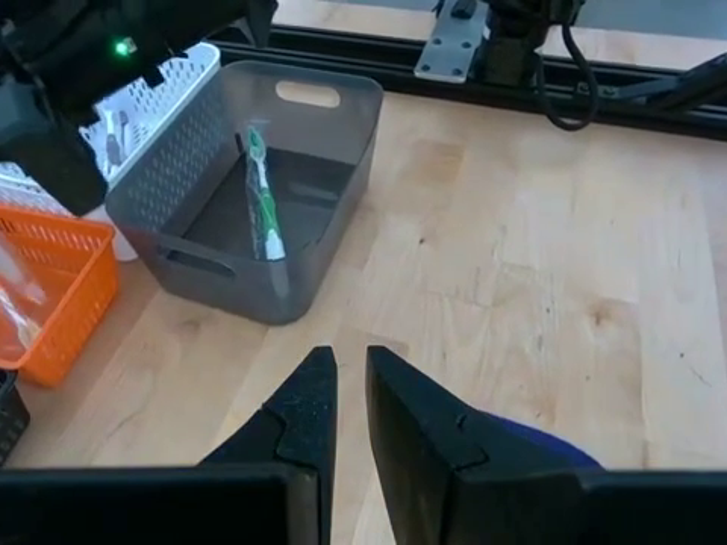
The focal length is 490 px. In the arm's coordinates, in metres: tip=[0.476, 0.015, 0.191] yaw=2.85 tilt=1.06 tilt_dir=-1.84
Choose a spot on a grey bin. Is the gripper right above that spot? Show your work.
Grey bin: pixel (318, 185)
Spot straight below the gripper: below the picture
Gap right in the picture ≈ -0.003 m
Gap up in the picture ≈ 0.276 m
Picture right, in the arm's axes = (cos(yaw), sin(yaw)) = (cos(2.85), sin(2.85)) = (-0.958, 0.287)
Picture up, in the arm's axes = (-sin(yaw), cos(yaw)) = (-0.287, -0.958)
Move = gap right × picture right + gap up × picture up = -0.003 × (-0.958, 0.287) + 0.276 × (-0.287, -0.958) = (-0.076, -0.265) m
Goal = tip + move = (0.476, 0.015) + (-0.076, -0.265) = (0.400, -0.250) m
Length of the move = √((-0.076)² + (-0.265)²) = 0.276 m
Lined up (within 0.02 m)? 0.276 ≥ 0.02, so no
